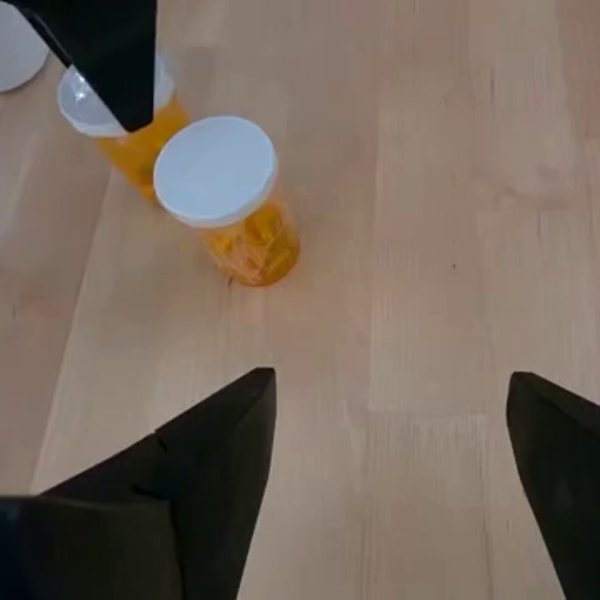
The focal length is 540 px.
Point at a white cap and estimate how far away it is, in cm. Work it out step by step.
Position in the image: (215, 165)
Opposite edges: (155, 172), (275, 172)
Span in pixels = 275 - 155 = 120 px
Real span ≈ 4.5 cm
Distance = focal length × real span / span in pixels = 540 × 4.5 / 120 = 20.2 cm
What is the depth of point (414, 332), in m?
0.23
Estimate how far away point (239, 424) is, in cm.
8.1
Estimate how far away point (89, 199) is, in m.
0.28
